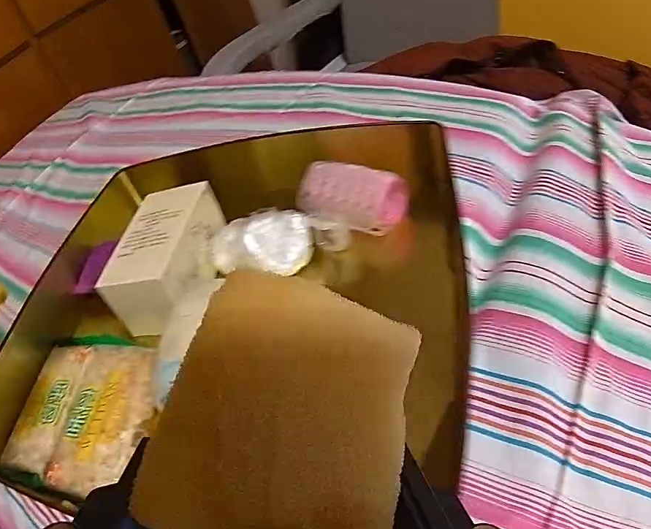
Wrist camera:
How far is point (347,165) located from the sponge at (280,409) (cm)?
About 24.3 centimeters
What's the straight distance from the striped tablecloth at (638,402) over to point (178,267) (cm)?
About 27.5 centimeters
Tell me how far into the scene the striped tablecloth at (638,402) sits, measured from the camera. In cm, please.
About 18.9 centimeters
